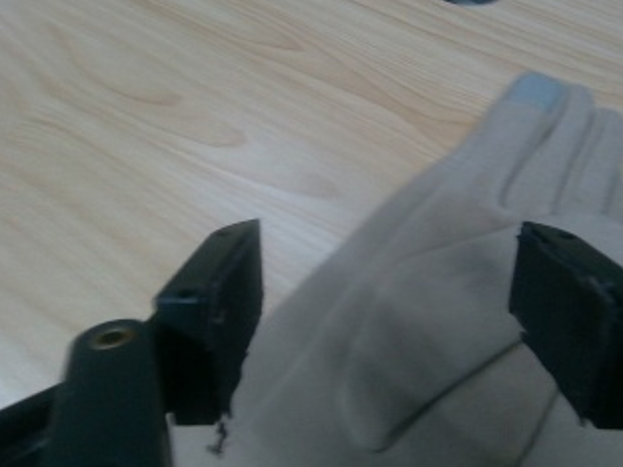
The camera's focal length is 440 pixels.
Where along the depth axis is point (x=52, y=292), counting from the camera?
16.3 centimeters
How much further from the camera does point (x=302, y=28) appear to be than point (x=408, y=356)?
10.3 centimeters
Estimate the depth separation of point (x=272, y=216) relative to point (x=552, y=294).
9.2 centimeters
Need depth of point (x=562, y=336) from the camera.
7.6 centimeters
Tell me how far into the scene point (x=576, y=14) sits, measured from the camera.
22.2 centimeters
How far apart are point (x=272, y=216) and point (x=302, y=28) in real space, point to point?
11.7 centimeters
